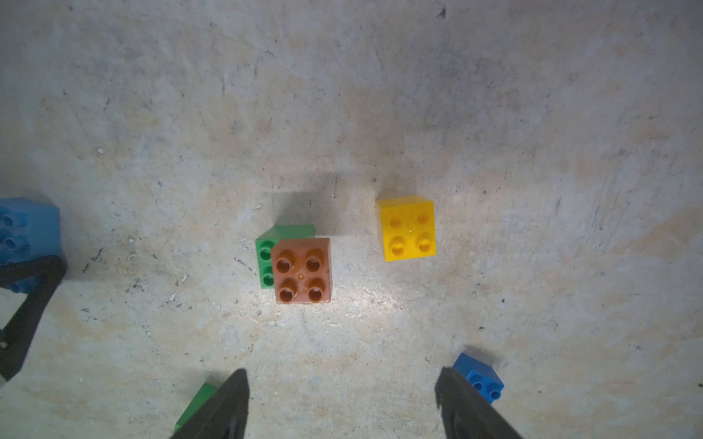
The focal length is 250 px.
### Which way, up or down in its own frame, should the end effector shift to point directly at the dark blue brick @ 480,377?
Down

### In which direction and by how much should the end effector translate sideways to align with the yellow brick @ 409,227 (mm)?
Right 36 millimetres

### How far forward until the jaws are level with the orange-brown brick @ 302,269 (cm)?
Around 5.2 centimetres

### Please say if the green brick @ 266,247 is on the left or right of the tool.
Left

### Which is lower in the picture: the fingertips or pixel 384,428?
Pixel 384,428

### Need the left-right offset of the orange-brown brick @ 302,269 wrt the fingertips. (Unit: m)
Left 0.026 metres

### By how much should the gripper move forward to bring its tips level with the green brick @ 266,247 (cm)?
Around 6.7 centimetres

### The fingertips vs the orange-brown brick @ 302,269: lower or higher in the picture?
Lower

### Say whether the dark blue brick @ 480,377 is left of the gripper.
No

